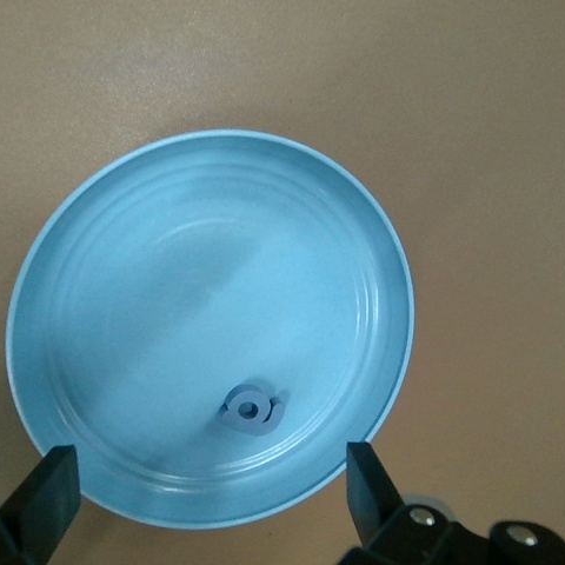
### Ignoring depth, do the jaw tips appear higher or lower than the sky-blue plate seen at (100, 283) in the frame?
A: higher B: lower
B

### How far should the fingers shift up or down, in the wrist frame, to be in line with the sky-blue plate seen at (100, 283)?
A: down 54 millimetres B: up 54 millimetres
B

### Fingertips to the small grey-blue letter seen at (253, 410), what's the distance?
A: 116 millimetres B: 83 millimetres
B

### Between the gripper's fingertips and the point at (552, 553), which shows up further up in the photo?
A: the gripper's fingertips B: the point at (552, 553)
A

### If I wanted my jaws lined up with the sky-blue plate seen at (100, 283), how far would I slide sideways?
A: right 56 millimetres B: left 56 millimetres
B

